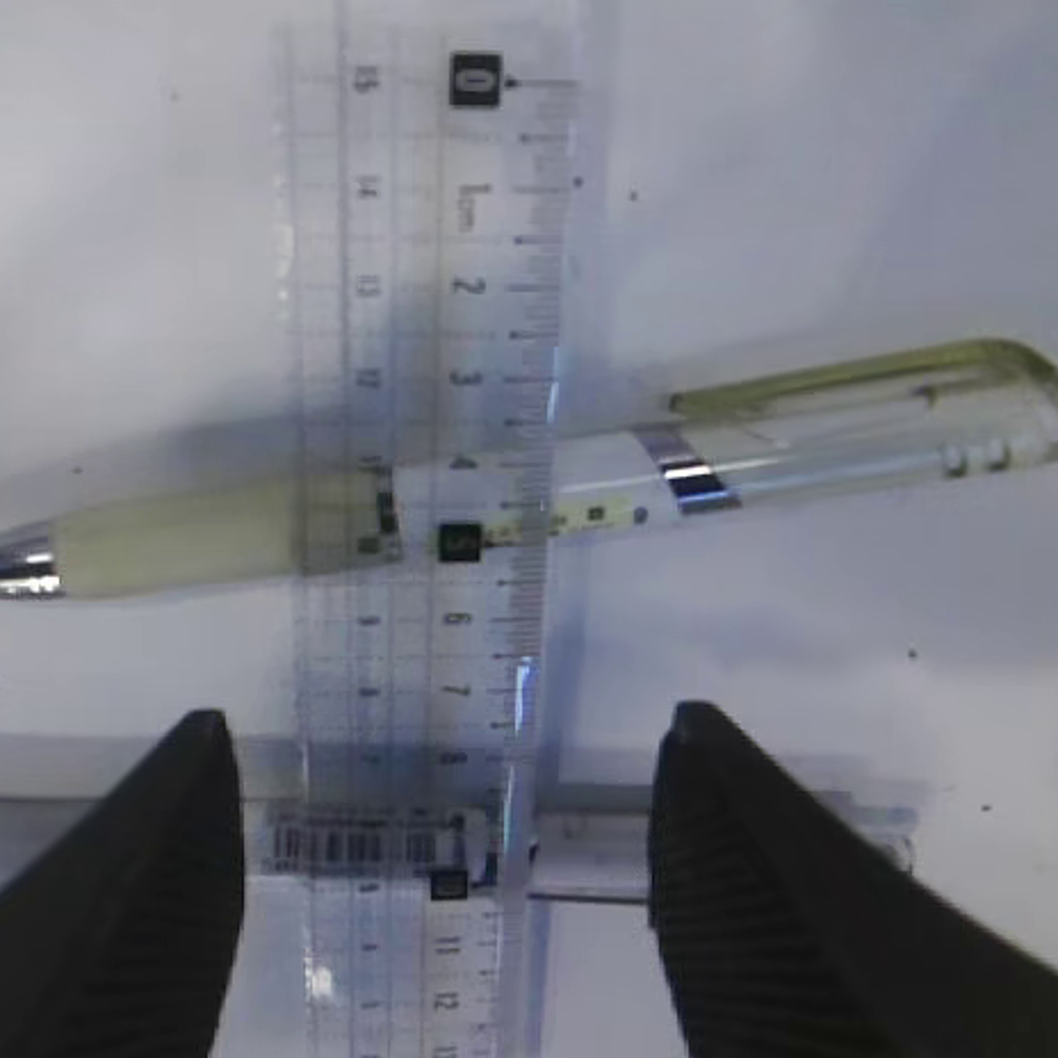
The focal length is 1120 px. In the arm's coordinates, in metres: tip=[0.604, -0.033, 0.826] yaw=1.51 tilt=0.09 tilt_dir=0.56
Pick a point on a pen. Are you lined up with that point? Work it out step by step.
Pen: at (974, 409)
Going straight down, the gripper lands at: (431, 640)
Gap right in the image ≈ 0.063 m
Gap up in the image ≈ 0.028 m
Image right, in the arm's axes = (cos(yaw), sin(yaw)) = (cos(1.51), sin(1.51)) = (0.061, 0.998)
Image up, in the arm's axes = (-sin(yaw), cos(yaw)) = (-0.998, 0.061)
Move = gap right × image right + gap up × image up = 0.063 × (0.061, 0.998) + 0.028 × (-0.998, 0.061) = (-0.024, 0.065) m
New position = tip + move = (0.604, -0.033) + (-0.024, 0.065) = (0.580, 0.032) m
Length of the move = √((-0.024)² + 0.065²) = 0.069 m
Lined up (within 0.02 m)? 0.069 ≥ 0.02, so no
